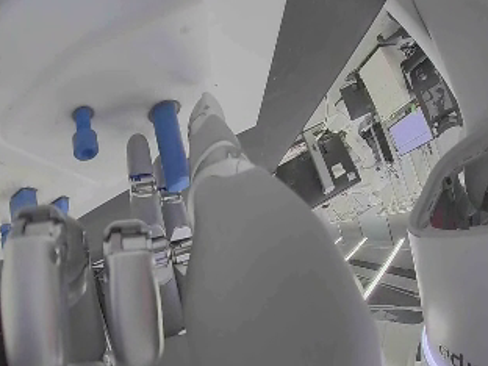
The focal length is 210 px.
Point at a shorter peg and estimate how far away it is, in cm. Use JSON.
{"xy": [85, 129], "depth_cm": 9.0}
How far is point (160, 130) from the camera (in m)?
0.119
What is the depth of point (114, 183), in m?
0.196
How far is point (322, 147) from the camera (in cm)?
129.7
